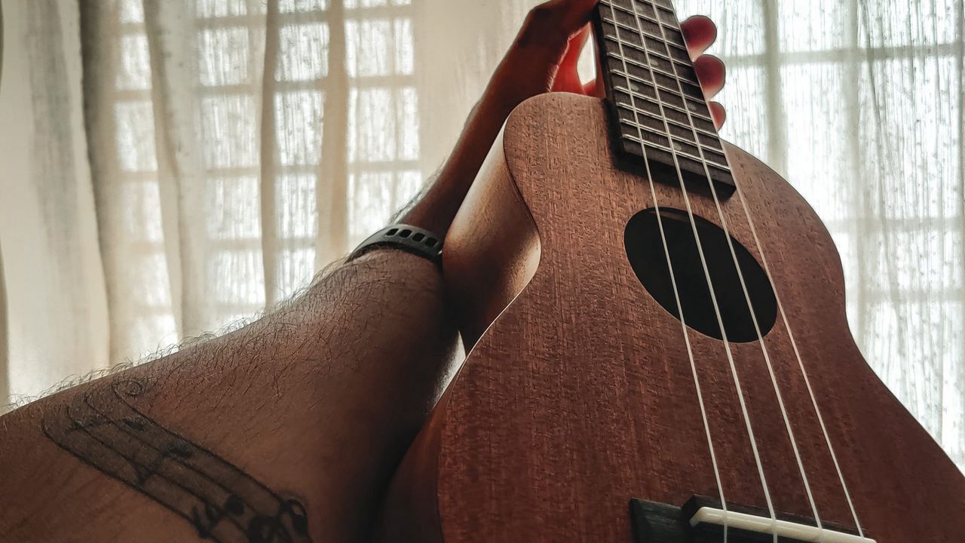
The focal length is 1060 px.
- Taking depth into account, what's the distance between the fret wire at x=679, y=153 and the sound hole at x=695, y=275? (Unit: cm) Digits only.
= 5.9
- What's your best estimate of how long the sound hole is? (Unit: cm) Digits only.
= 5.9
- Guess the length of the fret wire at x=679, y=153. (Unit: cm) Digits only.
= 4.4
